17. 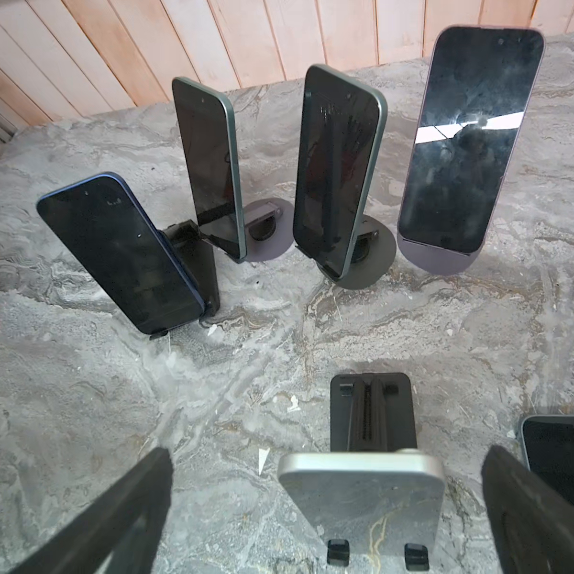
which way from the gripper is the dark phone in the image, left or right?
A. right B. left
B
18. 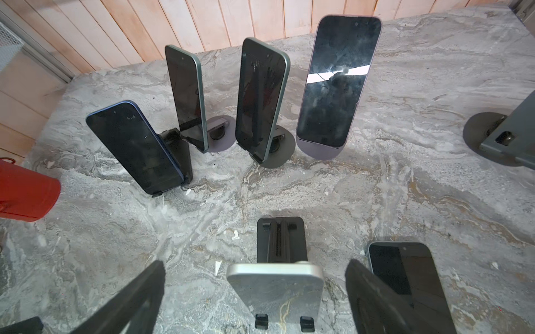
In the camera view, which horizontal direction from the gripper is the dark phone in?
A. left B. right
A
